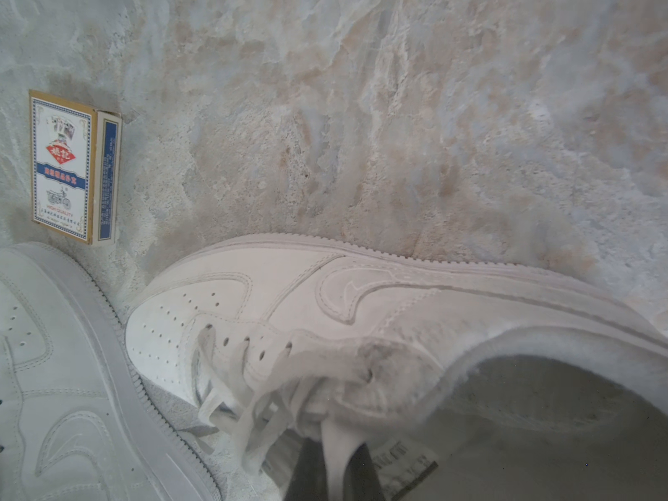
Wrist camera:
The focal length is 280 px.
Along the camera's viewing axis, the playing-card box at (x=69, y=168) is 185 mm out.
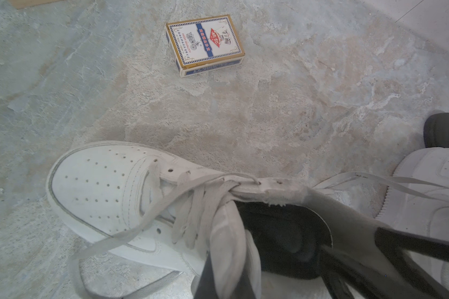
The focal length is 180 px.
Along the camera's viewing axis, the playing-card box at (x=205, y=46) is 221 mm out.
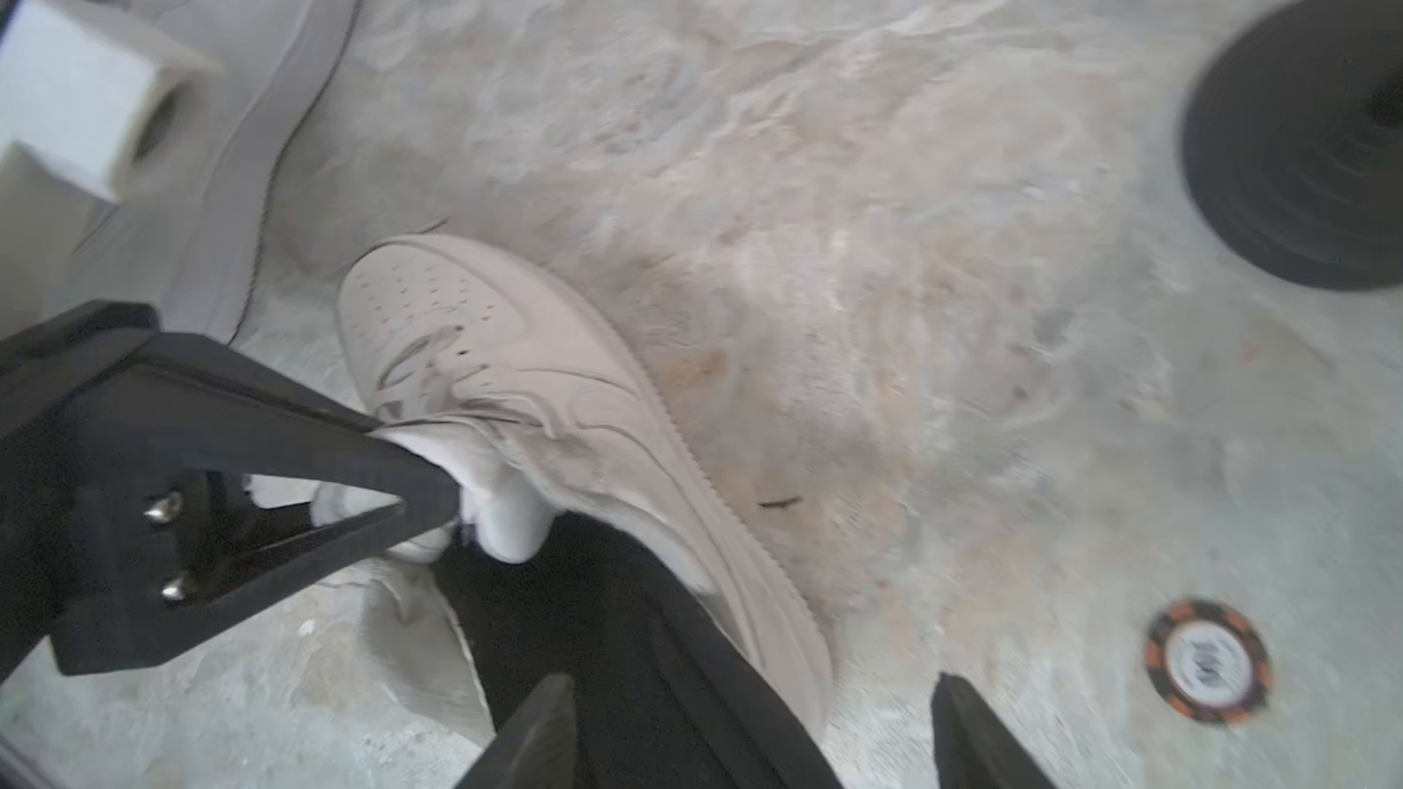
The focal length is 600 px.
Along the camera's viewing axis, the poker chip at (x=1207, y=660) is 221 mm out.
